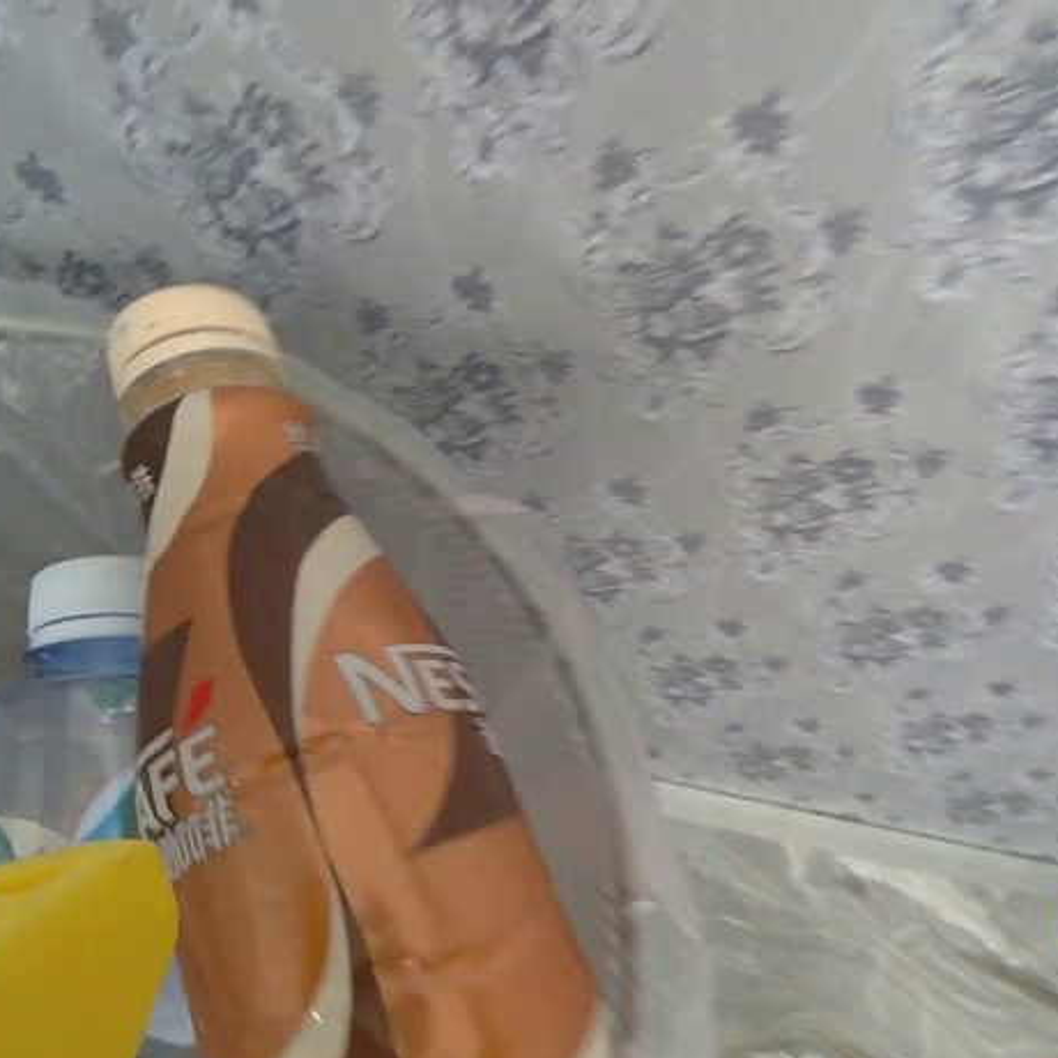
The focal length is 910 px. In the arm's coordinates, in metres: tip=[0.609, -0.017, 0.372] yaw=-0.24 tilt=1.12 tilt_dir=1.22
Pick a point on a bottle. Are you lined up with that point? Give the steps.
Bottle: pixel (382, 953)
Where the gripper would land if lowered vertically: (549, 991)
Gap right in the picture ~ -0.023 m
Gap up in the picture ~ 0.003 m
Picture right, in the arm's axes = (cos(yaw), sin(yaw)) = (cos(-0.24), sin(-0.24)) = (0.971, -0.238)
Picture up, in the arm's axes = (-sin(yaw), cos(yaw)) = (0.238, 0.971)
Move = gap right * picture right + gap up * picture up = -0.023 * (0.971, -0.238) + 0.003 * (0.238, 0.971) = (-0.022, 0.008) m
Target = tip + move = (0.609, -0.017) + (-0.022, 0.008) = (0.587, -0.009) m
Distance to move = sqrt((-0.022)**2 + 0.008**2) = 0.023 m
Lined up (within 0.02 m)? 0.023 >= 0.02, so no
